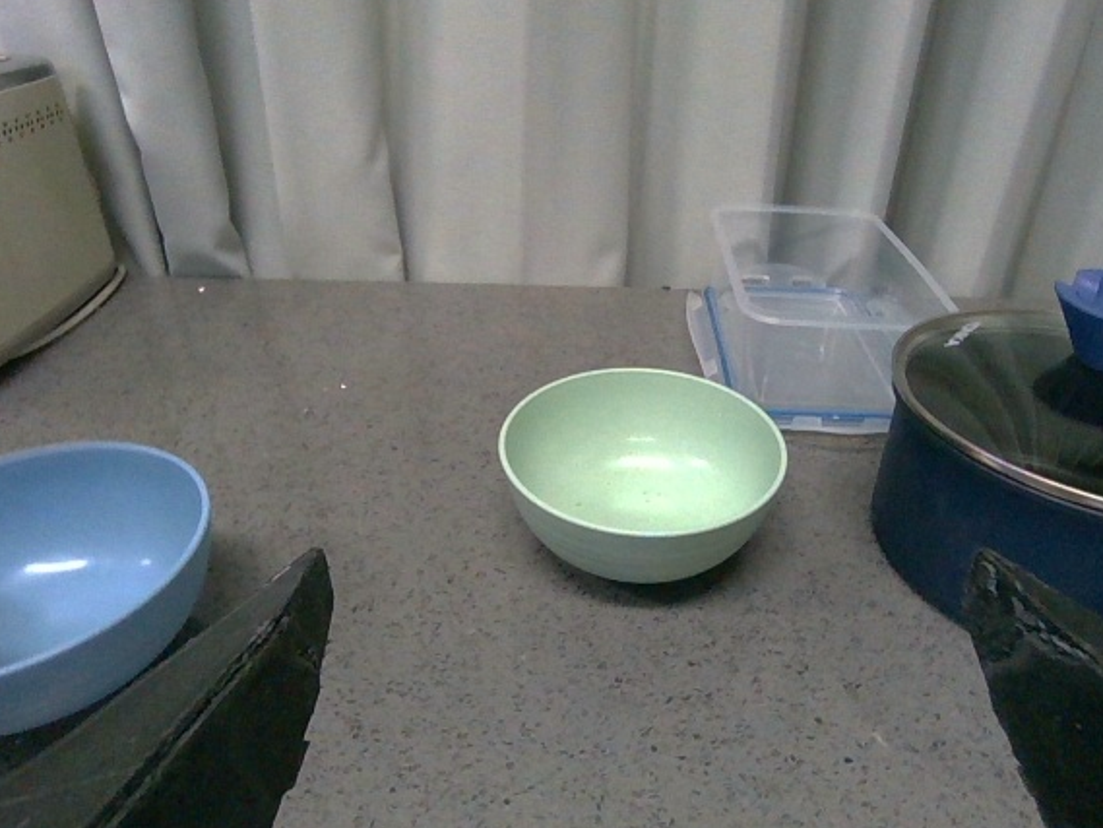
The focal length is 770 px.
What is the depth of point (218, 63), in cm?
61.6
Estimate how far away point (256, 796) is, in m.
0.082
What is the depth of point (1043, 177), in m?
0.674
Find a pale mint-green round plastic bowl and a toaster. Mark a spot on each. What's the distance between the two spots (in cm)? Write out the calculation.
Pale mint-green round plastic bowl: at (642, 472), depth: about 43.3 cm
Toaster: at (31, 254), depth: about 57.7 cm
Offset in the image plane: about 47.1 cm
Depth offset = 57.7 - 43.3 = 14.4 cm
Straight-line distance = sqrt(offset in the image plane^2 + depth offset^2) = sqrt(47.1^2 + 14.4^2) = 49.3 cm
